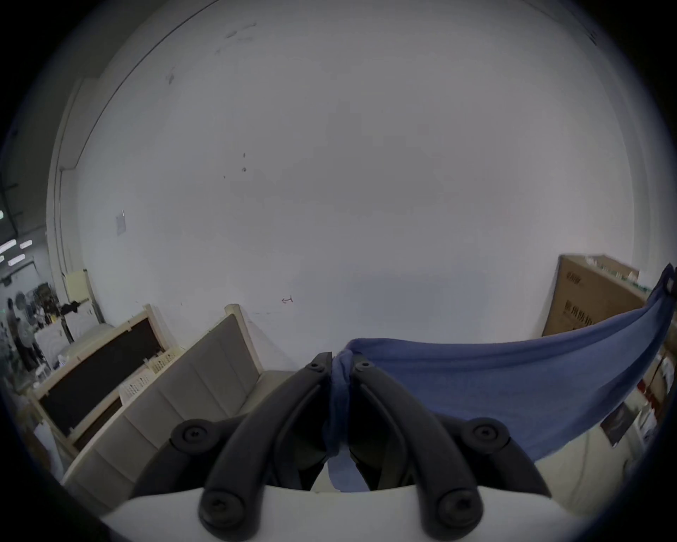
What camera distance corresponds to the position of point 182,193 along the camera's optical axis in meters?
0.731

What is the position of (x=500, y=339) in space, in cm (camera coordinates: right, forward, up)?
(75.6, 70.4, -31.6)

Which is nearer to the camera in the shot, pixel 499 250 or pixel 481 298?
pixel 499 250

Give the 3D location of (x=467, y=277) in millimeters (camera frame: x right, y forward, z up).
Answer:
(484, 658, -22)

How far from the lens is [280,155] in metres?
0.631

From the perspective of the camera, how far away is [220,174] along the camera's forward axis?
68.1cm

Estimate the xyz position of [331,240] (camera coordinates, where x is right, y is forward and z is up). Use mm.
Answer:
(-24, 701, 110)

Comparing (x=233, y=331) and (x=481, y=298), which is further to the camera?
(x=233, y=331)

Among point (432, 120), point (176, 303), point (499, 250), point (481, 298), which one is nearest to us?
point (432, 120)

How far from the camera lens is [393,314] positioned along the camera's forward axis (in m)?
0.747

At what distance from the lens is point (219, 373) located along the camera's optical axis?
2.089 ft

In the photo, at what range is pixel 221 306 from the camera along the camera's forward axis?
2.854 ft

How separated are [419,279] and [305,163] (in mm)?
579

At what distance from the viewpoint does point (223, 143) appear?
638mm

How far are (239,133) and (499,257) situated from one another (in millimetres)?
1136

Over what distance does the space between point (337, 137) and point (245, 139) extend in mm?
375

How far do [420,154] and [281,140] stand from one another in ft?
1.604

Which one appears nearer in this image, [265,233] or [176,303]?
[265,233]

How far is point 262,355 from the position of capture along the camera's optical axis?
0.914 m

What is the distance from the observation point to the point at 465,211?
590 mm

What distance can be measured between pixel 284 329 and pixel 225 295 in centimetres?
32.4

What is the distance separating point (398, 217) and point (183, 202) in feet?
3.184

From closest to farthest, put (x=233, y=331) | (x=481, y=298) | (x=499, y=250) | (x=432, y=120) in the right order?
1. (x=432, y=120)
2. (x=499, y=250)
3. (x=481, y=298)
4. (x=233, y=331)
